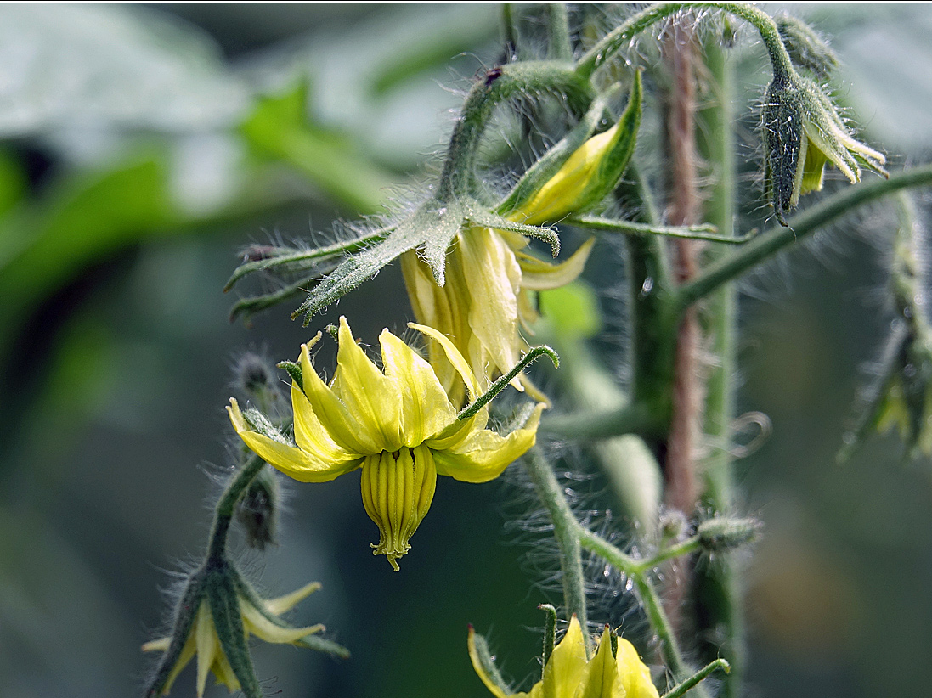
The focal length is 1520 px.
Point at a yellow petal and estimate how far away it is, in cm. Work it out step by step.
Position in the image: (492, 294)
Opposite edges: (481, 227), (504, 371)
Size in pixels = √((504 - 481)² + (371 - 227)²) = 146 px
Physical size ≈ 1.1 cm
Distance = focal length × physical size / size in pixels = 1520 × 1.1 / 146 = 11.5 cm
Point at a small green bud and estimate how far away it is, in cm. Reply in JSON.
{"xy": [921, 397], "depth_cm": 14.1}
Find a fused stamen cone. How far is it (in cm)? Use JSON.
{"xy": [398, 496], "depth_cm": 10.8}
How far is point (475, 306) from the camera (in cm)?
11.0
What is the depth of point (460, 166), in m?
0.113
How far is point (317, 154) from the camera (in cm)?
20.2
